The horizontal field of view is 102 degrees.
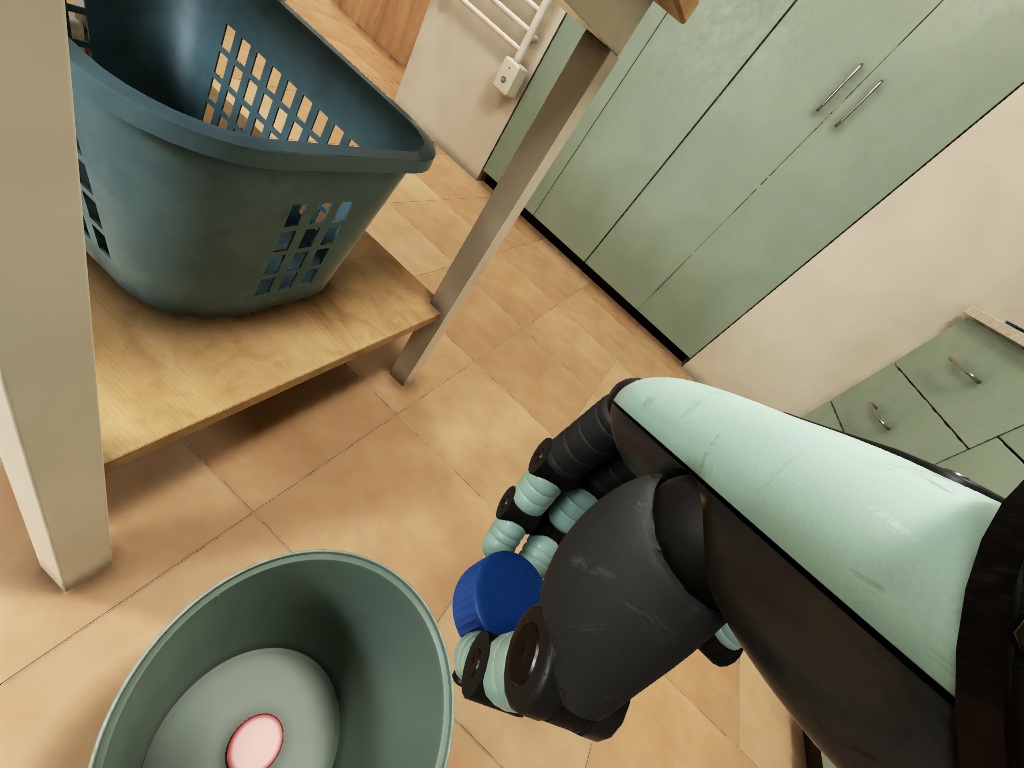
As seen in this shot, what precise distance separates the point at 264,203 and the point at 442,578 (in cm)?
60.5

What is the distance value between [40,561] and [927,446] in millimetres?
1814

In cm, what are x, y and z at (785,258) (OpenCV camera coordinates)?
(107.0, -49.1, 162.8)

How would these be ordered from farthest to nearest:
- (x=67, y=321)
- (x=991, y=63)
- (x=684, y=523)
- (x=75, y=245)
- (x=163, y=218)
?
(x=991, y=63) > (x=163, y=218) > (x=67, y=321) > (x=75, y=245) > (x=684, y=523)

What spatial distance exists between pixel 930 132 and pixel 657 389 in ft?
6.438

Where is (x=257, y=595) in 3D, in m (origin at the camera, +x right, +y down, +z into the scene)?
(-0.241, 0.200, 0.394)

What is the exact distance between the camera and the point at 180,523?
56.2 centimetres

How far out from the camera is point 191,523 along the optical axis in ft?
1.866

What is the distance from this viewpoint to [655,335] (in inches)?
80.18

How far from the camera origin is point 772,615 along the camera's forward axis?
0.051 meters

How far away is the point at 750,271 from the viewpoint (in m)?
1.696

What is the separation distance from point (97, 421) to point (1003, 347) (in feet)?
6.435

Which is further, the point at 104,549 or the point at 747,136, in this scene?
the point at 747,136

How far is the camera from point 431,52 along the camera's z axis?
1.909m

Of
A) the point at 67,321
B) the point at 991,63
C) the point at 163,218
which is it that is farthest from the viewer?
the point at 991,63

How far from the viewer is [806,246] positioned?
158.4 cm

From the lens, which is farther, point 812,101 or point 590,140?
point 590,140

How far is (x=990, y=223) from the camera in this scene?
53.19 inches

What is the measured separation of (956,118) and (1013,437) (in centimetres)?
102.1

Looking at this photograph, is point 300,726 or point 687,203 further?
point 687,203

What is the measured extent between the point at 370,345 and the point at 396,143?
29.6 cm

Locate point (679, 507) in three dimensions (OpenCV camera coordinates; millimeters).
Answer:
(29, 21, 71)

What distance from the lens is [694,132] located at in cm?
159.8
